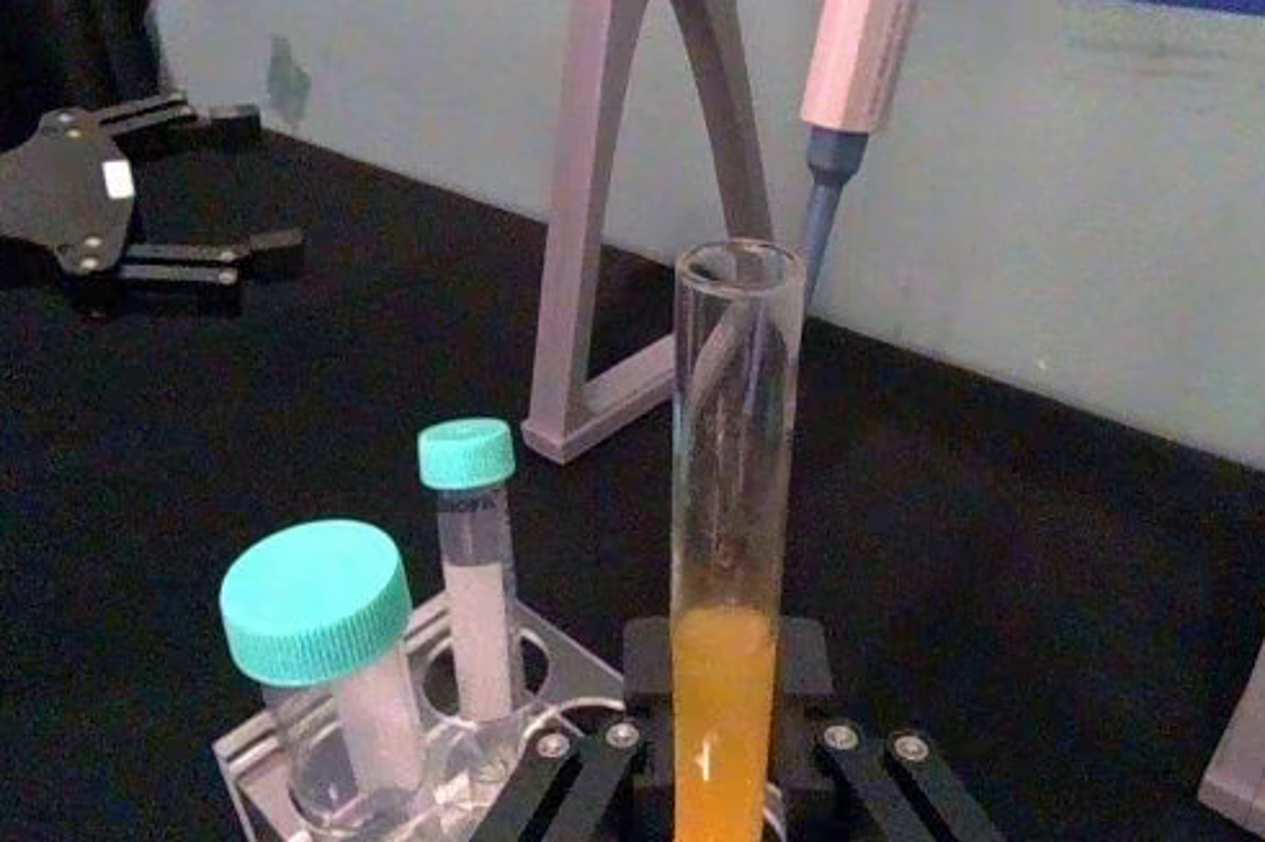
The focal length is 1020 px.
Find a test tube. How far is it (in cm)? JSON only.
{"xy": [467, 462], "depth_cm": 22.8}
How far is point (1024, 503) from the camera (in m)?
0.397
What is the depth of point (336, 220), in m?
0.671
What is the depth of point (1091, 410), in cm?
45.4
